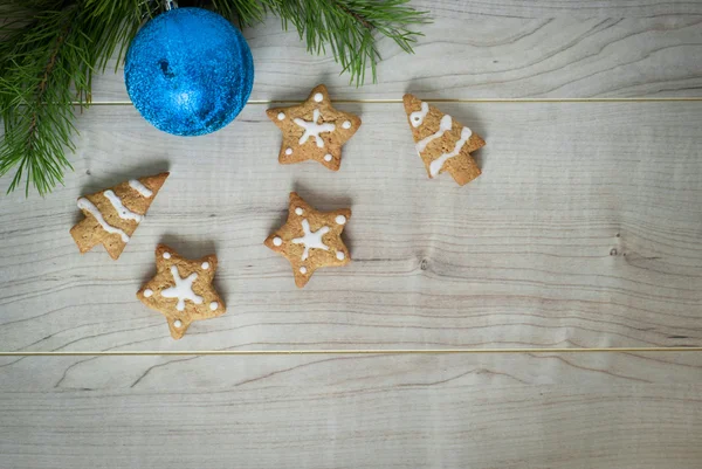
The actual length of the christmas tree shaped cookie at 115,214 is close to 6.6 cm.
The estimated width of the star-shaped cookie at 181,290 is 4.8 cm.
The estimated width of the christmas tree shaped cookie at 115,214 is 3.2 cm.
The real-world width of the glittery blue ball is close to 6.5 cm.
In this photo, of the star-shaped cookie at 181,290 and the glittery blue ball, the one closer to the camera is the glittery blue ball.
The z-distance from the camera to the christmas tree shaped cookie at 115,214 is 58.8 cm.
